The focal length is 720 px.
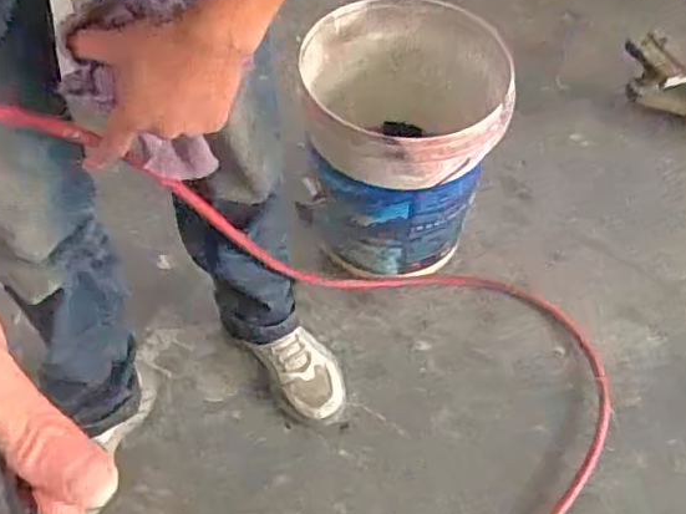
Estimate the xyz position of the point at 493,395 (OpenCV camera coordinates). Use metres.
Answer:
(0.241, 0.221, 1.146)

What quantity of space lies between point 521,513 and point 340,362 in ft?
1.163

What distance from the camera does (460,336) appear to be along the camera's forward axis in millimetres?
1208

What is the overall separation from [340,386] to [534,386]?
322mm

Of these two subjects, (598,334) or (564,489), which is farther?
(598,334)

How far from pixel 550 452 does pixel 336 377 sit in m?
0.347

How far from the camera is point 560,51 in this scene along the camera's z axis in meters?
1.606

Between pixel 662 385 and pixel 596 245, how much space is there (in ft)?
0.988

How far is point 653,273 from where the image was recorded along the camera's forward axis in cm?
129.9

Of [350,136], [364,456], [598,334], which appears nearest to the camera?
[350,136]

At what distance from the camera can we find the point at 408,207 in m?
1.058

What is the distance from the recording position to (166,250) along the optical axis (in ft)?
4.106

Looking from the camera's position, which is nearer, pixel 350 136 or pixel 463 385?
pixel 350 136

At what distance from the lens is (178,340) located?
1165 millimetres

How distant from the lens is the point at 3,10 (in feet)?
1.888

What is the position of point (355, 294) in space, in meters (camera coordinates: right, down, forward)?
(0.021, 0.063, 1.216)

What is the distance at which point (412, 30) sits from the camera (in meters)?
1.155

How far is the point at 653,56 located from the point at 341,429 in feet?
3.101

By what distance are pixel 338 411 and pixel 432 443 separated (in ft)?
0.511

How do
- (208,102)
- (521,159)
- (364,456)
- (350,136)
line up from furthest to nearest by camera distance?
(521,159)
(364,456)
(350,136)
(208,102)

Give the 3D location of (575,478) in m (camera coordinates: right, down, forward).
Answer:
(0.349, 0.332, 1.069)

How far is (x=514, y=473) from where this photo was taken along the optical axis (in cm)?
106.7
